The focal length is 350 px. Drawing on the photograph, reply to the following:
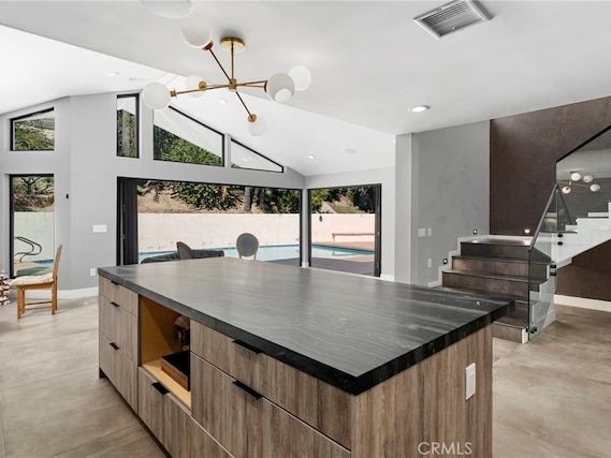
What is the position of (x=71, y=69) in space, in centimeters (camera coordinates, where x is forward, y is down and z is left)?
(442, -203, 297)

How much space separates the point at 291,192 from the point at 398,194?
4.54 meters

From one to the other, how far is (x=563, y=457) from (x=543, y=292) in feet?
8.14

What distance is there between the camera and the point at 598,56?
2.53m

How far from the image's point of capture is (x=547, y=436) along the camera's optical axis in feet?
6.76

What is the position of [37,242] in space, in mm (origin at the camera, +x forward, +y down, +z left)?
(5808, 234, 4484)

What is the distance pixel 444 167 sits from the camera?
5.24 metres

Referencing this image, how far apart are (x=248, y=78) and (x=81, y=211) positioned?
412cm

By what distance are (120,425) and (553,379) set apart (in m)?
3.14

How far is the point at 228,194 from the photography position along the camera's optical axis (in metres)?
8.51

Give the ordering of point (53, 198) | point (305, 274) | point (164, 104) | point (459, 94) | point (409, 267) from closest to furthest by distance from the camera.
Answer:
1. point (305, 274)
2. point (164, 104)
3. point (459, 94)
4. point (409, 267)
5. point (53, 198)

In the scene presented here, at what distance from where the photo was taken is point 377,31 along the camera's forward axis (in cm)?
221

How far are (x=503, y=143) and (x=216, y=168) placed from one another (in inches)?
216

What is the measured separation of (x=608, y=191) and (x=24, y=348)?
636cm

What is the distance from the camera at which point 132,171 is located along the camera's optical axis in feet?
20.4

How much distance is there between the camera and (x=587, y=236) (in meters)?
4.05

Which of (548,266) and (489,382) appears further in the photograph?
(548,266)

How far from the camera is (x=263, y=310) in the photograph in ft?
4.51

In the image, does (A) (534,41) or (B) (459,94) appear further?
(B) (459,94)

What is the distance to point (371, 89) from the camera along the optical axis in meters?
3.21

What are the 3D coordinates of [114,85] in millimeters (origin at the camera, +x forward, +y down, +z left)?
(5404, -2227, 2962)

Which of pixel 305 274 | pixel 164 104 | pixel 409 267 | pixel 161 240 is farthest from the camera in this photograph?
pixel 161 240
